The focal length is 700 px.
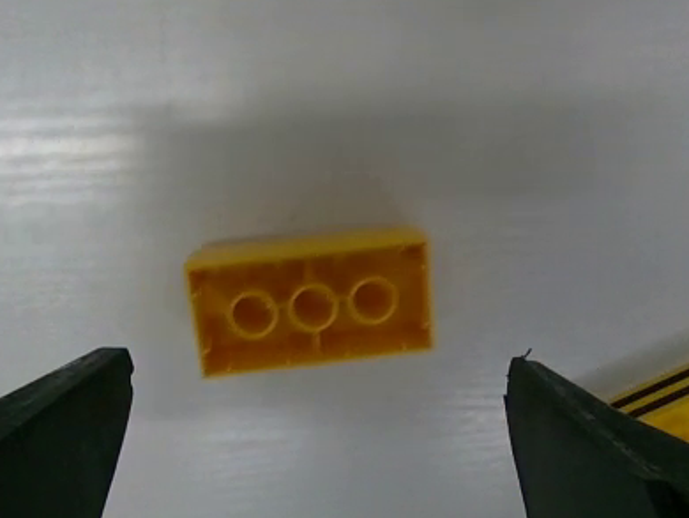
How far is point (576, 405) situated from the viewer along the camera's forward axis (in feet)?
0.357

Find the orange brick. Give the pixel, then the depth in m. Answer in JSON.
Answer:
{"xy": [308, 304], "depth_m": 0.185}

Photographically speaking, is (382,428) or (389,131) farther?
(382,428)

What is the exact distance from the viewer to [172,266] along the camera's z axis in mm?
199

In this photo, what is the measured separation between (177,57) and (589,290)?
5.40 inches

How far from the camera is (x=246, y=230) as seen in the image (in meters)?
0.198

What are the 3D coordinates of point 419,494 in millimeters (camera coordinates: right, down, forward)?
(25, 77, 224)

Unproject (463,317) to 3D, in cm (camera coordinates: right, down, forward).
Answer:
(3.6, 1.8, 21.0)

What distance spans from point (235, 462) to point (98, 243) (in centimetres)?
8.0

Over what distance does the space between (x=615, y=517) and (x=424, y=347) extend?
0.335 ft

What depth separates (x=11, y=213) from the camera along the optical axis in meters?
0.191

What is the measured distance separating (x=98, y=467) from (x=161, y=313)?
7.6cm

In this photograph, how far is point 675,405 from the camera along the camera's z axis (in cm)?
20.7

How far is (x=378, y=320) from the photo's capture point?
184 mm

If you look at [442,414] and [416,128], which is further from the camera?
[442,414]

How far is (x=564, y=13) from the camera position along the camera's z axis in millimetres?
191

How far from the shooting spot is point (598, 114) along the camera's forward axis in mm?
199
